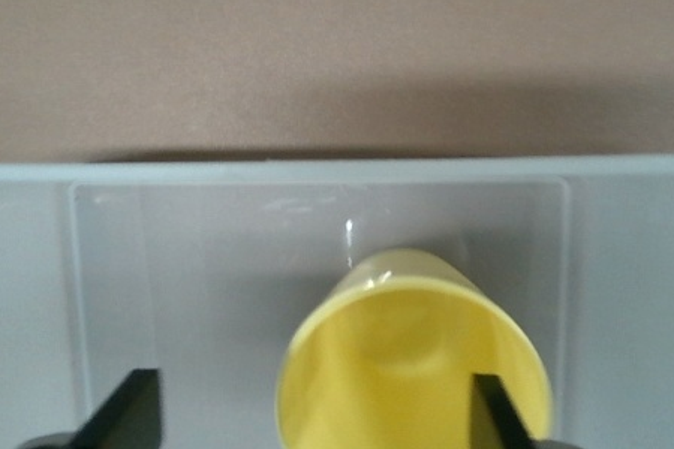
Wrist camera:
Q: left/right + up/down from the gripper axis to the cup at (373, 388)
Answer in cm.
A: 1.8 cm to the right and 2.3 cm down.
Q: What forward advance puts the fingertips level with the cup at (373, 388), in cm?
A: Roughly 6.7 cm.
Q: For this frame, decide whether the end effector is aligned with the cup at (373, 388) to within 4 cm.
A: yes
